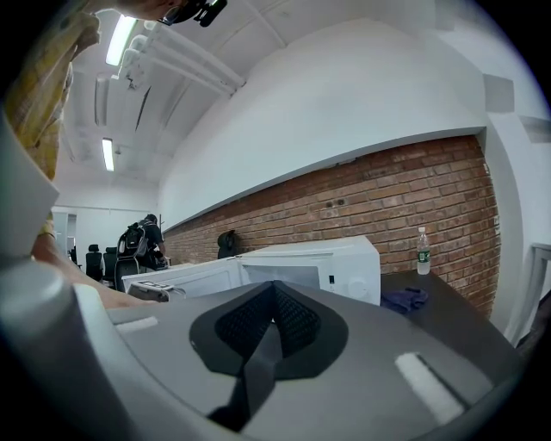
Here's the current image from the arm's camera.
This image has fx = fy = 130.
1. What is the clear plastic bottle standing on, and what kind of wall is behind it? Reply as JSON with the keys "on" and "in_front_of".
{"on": "dark tabletop", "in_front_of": "brick wall"}
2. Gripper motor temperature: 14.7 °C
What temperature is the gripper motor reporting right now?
The gripper motor is reporting 14.7 °C.
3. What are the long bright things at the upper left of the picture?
Ceiling lights
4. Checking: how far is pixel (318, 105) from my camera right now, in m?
Approx. 0.655 meters.
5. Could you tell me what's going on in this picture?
A wide-angle gripper camera looks across a white-walled room with a strip of brick, showing a white microwave-like appliance, a plastic bottle on a dark surface, and people nearby and in the background.
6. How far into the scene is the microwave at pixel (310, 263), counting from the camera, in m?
Approx. 0.318 meters.
